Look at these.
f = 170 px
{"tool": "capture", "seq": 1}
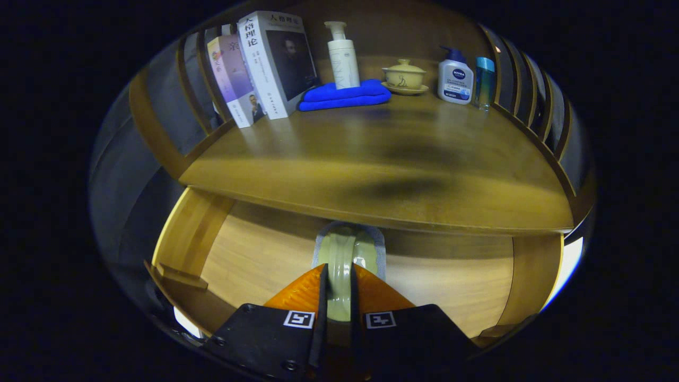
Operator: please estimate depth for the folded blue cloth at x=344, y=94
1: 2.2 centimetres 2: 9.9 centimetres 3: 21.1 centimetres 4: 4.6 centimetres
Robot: 3: 21.1 centimetres
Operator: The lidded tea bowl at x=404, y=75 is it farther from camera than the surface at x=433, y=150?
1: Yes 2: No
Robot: 1: Yes
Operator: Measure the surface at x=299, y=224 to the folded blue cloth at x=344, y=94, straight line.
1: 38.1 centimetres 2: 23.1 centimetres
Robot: 2: 23.1 centimetres
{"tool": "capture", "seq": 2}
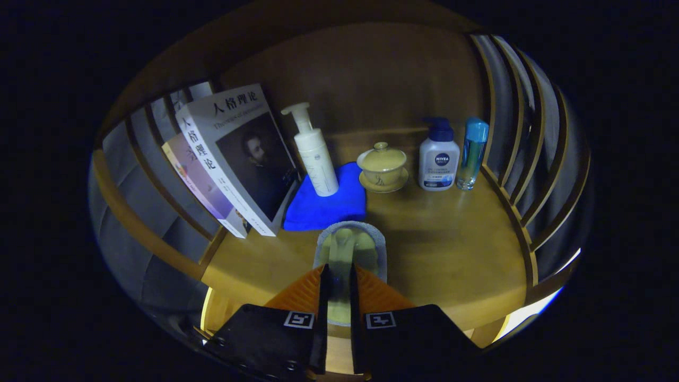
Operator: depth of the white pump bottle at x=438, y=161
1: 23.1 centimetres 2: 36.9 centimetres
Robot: 1: 23.1 centimetres
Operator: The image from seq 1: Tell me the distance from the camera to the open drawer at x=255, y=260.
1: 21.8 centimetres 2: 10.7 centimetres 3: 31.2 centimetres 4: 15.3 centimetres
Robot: 1: 21.8 centimetres
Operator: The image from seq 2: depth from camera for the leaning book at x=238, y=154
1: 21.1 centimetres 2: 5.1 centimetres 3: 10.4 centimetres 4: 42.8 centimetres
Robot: 1: 21.1 centimetres
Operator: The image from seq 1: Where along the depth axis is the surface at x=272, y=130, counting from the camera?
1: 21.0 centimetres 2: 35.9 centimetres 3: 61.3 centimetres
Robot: 1: 21.0 centimetres
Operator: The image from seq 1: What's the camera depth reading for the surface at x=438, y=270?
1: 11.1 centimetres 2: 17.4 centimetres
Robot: 2: 17.4 centimetres
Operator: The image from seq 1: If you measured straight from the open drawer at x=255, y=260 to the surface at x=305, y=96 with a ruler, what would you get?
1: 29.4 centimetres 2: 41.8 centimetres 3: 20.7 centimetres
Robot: 1: 29.4 centimetres
